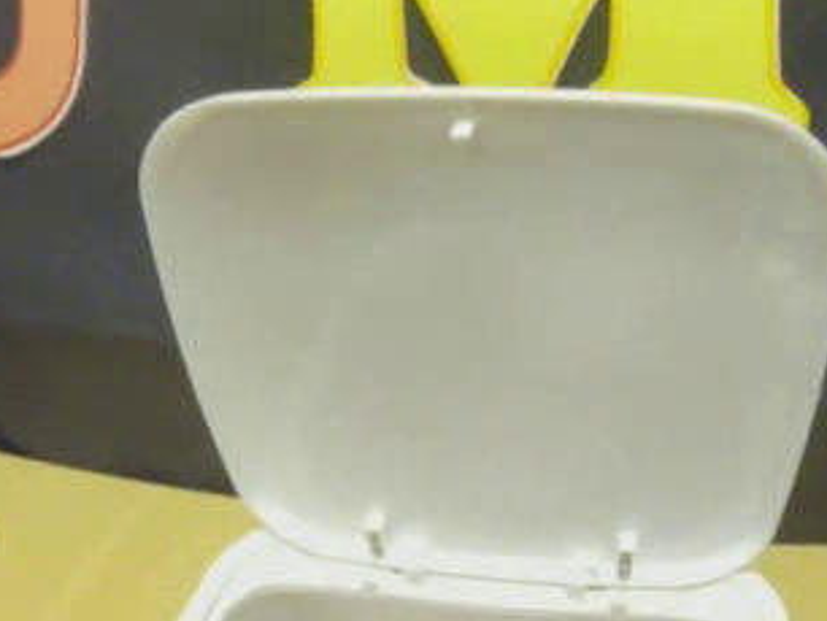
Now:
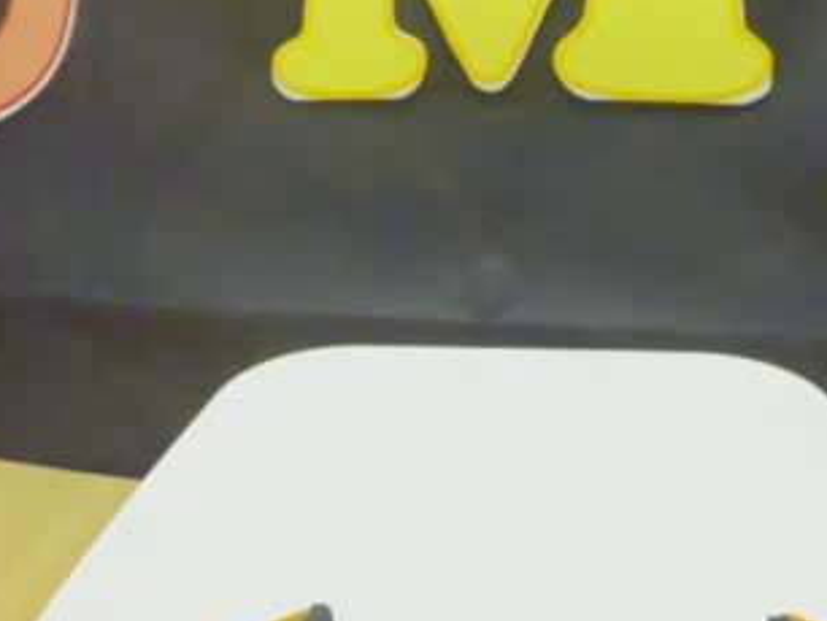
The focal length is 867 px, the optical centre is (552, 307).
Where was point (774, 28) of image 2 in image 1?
[812, 85]
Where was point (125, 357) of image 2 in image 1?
[164, 388]
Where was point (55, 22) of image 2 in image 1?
[66, 54]
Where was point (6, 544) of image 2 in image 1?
[60, 555]
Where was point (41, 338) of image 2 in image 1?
[82, 360]
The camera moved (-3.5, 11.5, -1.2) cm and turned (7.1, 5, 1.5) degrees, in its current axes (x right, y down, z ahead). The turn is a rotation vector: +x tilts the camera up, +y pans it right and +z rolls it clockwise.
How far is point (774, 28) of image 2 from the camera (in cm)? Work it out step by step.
Same point in image 1: (812, 85)
Lens distortion: too large to triangulate
Depth by eye ≈ 53.1 cm
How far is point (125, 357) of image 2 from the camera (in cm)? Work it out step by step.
Same point in image 1: (164, 388)
Lens distortion: too large to triangulate
Depth by eye ≈ 63.7 cm
